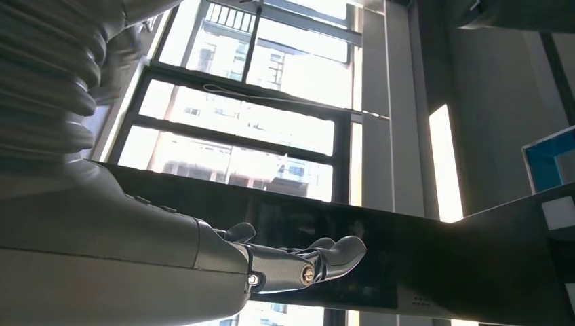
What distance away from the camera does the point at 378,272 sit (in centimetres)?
42.5

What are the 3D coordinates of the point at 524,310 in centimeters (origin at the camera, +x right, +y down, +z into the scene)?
(29.9, 18.1, 36.4)

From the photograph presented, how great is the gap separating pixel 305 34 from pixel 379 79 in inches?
46.18

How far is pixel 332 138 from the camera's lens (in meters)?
3.373

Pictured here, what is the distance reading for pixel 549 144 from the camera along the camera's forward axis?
159.1cm

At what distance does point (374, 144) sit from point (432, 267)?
3011 mm

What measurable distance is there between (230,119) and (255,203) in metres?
2.800

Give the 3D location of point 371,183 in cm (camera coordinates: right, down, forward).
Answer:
(90.0, 18.8, 311.1)

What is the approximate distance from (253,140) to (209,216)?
271.1cm

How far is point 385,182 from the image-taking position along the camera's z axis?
3148 mm

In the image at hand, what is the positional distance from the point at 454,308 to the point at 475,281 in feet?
0.166

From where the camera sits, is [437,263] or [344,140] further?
[344,140]

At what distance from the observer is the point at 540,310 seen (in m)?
0.347

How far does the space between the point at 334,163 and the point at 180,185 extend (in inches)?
115.34

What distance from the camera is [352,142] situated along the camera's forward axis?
3.402 metres

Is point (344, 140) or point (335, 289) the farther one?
point (344, 140)

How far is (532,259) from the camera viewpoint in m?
0.365

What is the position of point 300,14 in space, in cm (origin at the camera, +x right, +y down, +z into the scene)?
(16.9, -203.0, 389.4)

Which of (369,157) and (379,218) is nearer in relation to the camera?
(379,218)

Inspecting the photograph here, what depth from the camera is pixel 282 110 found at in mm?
3329

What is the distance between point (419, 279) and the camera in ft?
1.434
